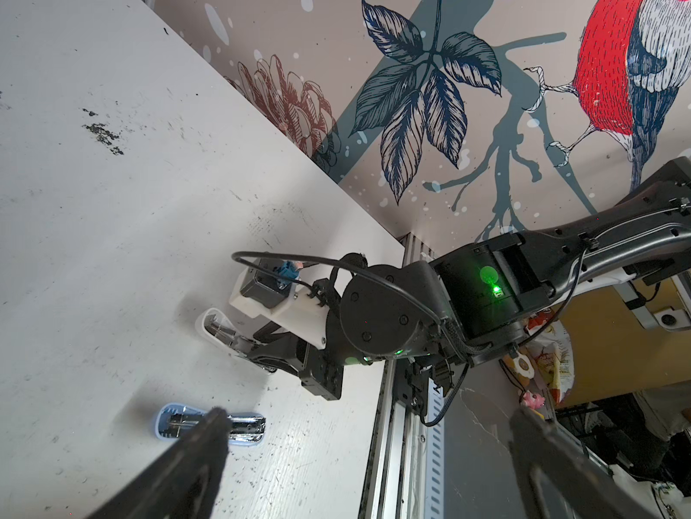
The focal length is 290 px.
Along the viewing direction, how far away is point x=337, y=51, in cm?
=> 53.8
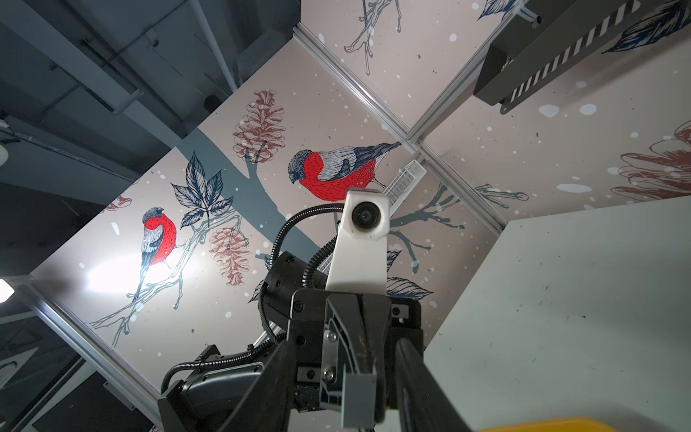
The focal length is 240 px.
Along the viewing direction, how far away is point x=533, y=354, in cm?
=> 44.3
